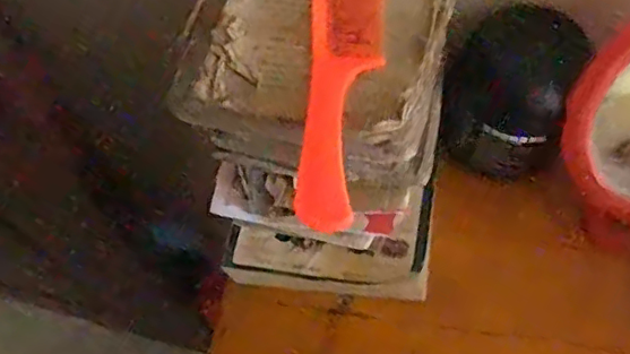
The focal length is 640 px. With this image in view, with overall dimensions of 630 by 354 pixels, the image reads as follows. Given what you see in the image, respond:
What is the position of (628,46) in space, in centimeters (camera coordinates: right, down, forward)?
(22.5, -9.3, 46.3)

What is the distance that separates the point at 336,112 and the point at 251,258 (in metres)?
0.195

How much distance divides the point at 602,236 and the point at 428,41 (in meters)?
0.241

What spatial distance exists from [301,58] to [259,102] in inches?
1.61

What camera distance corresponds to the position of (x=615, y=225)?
1.701ft

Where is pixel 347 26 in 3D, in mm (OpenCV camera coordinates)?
(21, -94, 415)

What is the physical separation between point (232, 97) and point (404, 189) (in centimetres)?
15.5

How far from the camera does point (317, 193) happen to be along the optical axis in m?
0.358

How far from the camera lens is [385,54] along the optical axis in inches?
16.02

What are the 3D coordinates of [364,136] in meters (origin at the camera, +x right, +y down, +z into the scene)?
(0.030, -0.024, 0.387)

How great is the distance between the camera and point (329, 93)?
393 millimetres

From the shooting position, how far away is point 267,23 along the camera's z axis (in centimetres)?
42.6

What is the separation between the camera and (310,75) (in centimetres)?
40.4

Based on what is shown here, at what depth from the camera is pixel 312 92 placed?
0.394m

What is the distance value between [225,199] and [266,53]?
0.128 meters

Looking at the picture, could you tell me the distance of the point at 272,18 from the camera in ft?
1.401

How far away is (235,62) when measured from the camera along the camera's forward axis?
41.0 cm

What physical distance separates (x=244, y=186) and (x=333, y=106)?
0.129 meters
